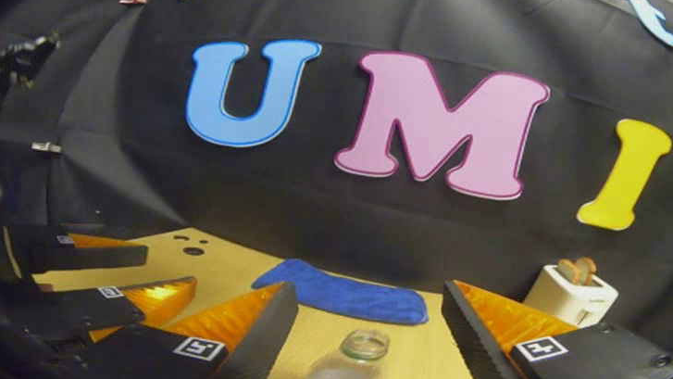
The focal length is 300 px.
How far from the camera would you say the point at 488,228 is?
64.4 cm

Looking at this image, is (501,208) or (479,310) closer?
(479,310)

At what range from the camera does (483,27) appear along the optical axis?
52.7cm

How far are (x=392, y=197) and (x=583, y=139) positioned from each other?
49.2 centimetres

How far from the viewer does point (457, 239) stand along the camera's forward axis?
671 millimetres

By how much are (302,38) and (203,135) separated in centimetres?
37.1

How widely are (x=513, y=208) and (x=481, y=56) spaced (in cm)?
39.8

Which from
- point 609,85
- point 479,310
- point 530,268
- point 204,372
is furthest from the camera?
point 530,268

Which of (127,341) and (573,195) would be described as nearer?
(127,341)

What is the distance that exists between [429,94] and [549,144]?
0.986 feet

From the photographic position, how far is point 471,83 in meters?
0.571

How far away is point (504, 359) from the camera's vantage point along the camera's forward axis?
71mm

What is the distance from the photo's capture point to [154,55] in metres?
0.692

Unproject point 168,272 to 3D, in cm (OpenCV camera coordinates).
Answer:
(-43.6, 23.2, 66.7)

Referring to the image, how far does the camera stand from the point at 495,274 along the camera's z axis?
66.9cm

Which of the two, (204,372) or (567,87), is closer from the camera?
(204,372)

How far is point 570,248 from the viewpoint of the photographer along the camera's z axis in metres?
0.597

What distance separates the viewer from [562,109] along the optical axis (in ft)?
1.723

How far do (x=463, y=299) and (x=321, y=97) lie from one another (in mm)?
632

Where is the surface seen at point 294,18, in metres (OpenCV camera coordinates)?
(-0.111, -0.475, 0.640)

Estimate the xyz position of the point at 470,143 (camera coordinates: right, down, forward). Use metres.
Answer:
(0.285, -0.116, 0.602)

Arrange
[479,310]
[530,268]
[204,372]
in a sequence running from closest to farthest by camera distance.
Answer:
[204,372] → [479,310] → [530,268]

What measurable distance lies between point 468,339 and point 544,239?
689mm
